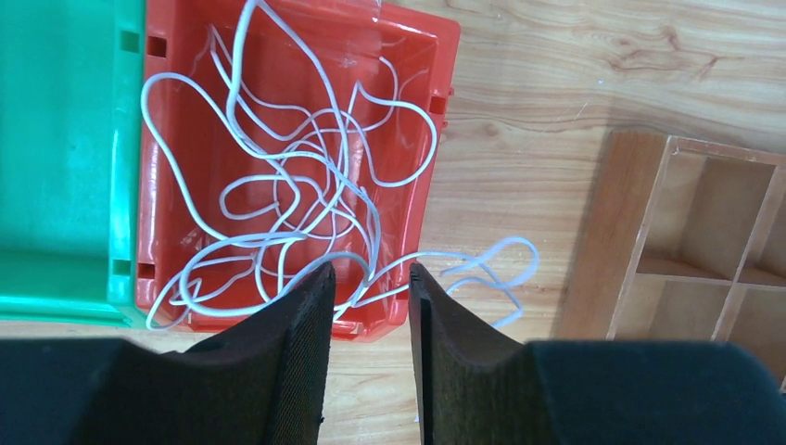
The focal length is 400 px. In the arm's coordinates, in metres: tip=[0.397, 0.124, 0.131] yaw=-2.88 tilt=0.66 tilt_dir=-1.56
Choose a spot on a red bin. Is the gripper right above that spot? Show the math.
Red bin: at (443, 56)
Where the gripper would land: (349, 215)
Error right in the image ≈ 0.035 m
Error up in the image ≈ 0.082 m
Image right, in the arm's axes = (cos(yaw), sin(yaw)) = (cos(-2.88), sin(-2.88)) = (-0.966, -0.259)
Image up, in the arm's axes = (-sin(yaw), cos(yaw)) = (0.259, -0.966)
Move = error right * image right + error up * image up = 0.035 * (-0.966, -0.259) + 0.082 * (0.259, -0.966) = (-0.013, -0.088) m
Target = tip + move = (0.397, 0.124) + (-0.013, -0.088) = (0.384, 0.036) m
Distance to move = sqrt((-0.013)^2 + (-0.088)^2) = 0.089 m
Lined up (within 0.02 m)? 0.089 >= 0.02, so no
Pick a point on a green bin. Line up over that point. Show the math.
Green bin: at (56, 139)
Where the gripper would land: (349, 215)
Error right in the image ≈ -0.158 m
Error up in the image ≈ 0.047 m
Image right, in the arm's axes = (cos(yaw), sin(yaw)) = (cos(-2.88), sin(-2.88)) = (-0.966, -0.259)
Image up, in the arm's axes = (-sin(yaw), cos(yaw)) = (0.259, -0.966)
Move = error right * image right + error up * image up = -0.158 * (-0.966, -0.259) + 0.047 * (0.259, -0.966) = (0.165, -0.004) m
Target = tip + move = (0.397, 0.124) + (0.165, -0.004) = (0.562, 0.120) m
Distance to move = sqrt(0.165^2 + (-0.004)^2) = 0.165 m
Lined up before the move (within 0.02 m)? 0.165 >= 0.02, so no
